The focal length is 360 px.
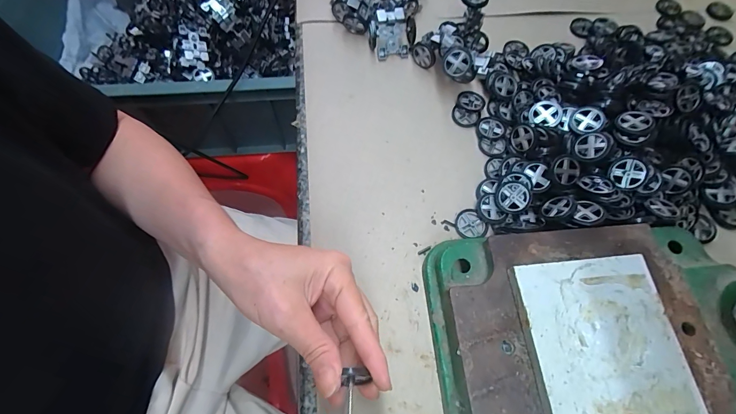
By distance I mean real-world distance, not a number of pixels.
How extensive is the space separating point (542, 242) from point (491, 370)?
0.099 metres

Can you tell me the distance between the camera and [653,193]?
1.006ft

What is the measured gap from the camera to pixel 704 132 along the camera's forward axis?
321 millimetres

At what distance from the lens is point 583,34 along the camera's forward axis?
0.410m

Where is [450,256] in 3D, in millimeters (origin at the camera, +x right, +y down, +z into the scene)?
(63, 38, 277)

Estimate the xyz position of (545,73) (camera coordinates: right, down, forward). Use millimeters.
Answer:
(175, -133, 360)

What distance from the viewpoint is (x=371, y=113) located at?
36.0 centimetres

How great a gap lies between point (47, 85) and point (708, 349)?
0.482 meters

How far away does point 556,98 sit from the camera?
0.349m

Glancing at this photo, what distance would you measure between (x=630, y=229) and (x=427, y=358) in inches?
7.15

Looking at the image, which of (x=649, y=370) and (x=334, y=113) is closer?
(x=649, y=370)

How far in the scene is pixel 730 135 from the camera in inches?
13.21

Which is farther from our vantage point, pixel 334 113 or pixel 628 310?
pixel 334 113

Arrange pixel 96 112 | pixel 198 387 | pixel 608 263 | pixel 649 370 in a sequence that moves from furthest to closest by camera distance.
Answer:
1. pixel 198 387
2. pixel 96 112
3. pixel 608 263
4. pixel 649 370

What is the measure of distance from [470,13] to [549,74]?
10.1 centimetres

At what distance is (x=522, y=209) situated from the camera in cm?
30.7

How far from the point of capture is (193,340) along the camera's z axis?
0.391m

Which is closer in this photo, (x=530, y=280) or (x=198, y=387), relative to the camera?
(x=530, y=280)

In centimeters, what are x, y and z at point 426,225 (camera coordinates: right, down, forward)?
(5.0, 1.6, 31.4)

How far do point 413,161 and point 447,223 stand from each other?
0.067 metres

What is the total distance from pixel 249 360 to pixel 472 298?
318 millimetres

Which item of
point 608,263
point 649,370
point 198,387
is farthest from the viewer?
point 198,387

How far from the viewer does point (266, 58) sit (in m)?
0.509
